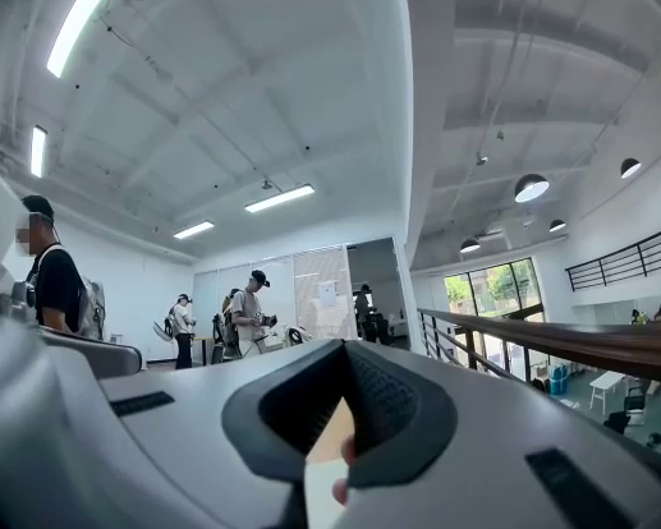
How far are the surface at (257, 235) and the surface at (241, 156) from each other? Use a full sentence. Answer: The distance of the surface at (257, 235) from the surface at (241, 156) is about 6.3 ft.
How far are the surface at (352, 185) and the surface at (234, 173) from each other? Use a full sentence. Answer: The distance of the surface at (352, 185) from the surface at (234, 173) is about 7.7 ft.
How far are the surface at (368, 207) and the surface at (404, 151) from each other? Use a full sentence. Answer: The distance of the surface at (368, 207) from the surface at (404, 151) is about 7.1 ft.
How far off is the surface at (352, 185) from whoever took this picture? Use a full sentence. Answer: The distance between the lens and the surface at (352, 185) is 12.4 ft.
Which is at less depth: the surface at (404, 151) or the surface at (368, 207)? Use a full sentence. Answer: Measured from the camera, the closer of the surface at (404, 151) and the surface at (368, 207) is the surface at (404, 151).
